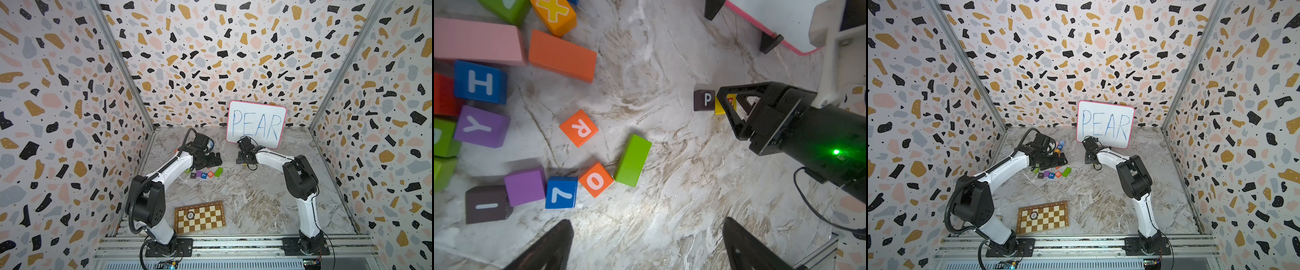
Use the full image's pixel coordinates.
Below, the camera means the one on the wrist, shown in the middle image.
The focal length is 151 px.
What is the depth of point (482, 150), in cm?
14.9
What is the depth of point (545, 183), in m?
0.169
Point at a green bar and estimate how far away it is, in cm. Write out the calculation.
Pixel: (633, 160)
Edge pixels: (621, 156), (643, 164)
Apparent size = sqrt((643 - 621)^2 + (164 - 156)^2) = 23 px
Physical size ≈ 3.2 cm
Distance = focal length * physical size / apparent size = 151 * 3.2 / 23 = 21.0 cm
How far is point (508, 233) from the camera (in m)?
0.162
